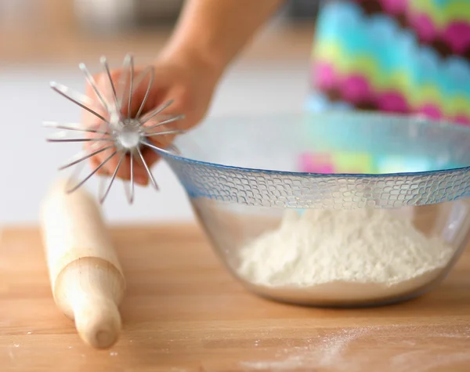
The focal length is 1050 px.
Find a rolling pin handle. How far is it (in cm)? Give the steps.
Position in the image: (97, 321)
Endpoints: (84, 296), (110, 346)
Apparent size = sqrt((110 - 84)^2 + (346 - 296)^2) = 56 px
Actual size ≈ 3.5 cm
Distance from the camera = focal length * actual size / apparent size = 1050 * 3.5 / 56 = 65.6 cm
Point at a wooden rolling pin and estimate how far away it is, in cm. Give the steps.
Position in the image: (82, 264)
Endpoints: (60, 179), (106, 347)
Apparent size = sqrt((106 - 60)^2 + (347 - 179)^2) = 174 px
Actual size ≈ 12.1 cm
Distance from the camera = focal length * actual size / apparent size = 1050 * 12.1 / 174 = 73.0 cm
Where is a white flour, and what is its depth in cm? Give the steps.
Position in the image: (342, 256)
Endpoints: (240, 259), (452, 253)
Apparent size = sqrt((452 - 240)^2 + (259 - 253)^2) = 212 px
Actual size ≈ 15.0 cm
Distance from the camera = focal length * actual size / apparent size = 1050 * 15.0 / 212 = 74.3 cm
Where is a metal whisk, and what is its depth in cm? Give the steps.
Position in the image: (114, 125)
Endpoints: (100, 202), (131, 56)
Apparent size = sqrt((131 - 100)^2 + (202 - 56)^2) = 149 px
Actual size ≈ 10.7 cm
Distance from the camera = focal length * actual size / apparent size = 1050 * 10.7 / 149 = 75.4 cm
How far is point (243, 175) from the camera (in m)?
0.710
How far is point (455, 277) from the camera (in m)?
0.819
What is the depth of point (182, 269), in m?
0.848
